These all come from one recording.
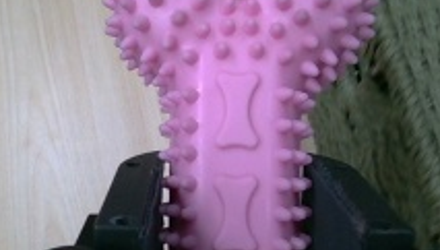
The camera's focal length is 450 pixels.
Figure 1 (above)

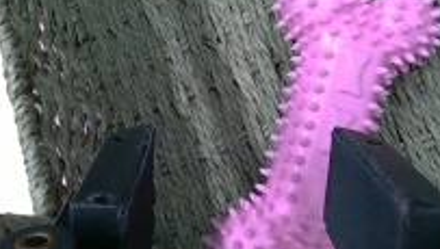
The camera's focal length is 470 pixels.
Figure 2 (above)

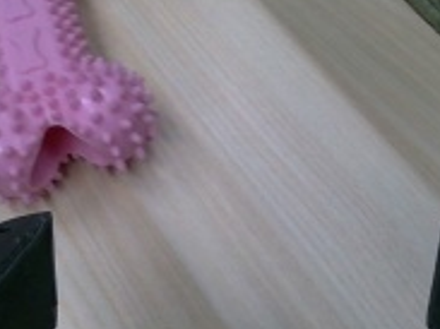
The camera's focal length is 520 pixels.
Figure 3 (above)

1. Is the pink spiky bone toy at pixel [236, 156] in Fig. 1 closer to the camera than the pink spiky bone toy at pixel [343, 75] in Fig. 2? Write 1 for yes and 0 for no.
1
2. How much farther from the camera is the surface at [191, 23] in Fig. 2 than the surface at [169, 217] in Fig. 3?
44 mm
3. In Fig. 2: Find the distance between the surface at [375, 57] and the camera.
~161 mm
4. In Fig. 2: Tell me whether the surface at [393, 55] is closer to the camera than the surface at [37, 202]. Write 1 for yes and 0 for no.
0
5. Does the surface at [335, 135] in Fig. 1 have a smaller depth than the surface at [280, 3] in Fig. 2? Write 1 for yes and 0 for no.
0
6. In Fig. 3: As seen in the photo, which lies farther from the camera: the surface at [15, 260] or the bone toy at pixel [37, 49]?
The bone toy at pixel [37, 49]
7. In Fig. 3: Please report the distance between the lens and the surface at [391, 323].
~144 mm
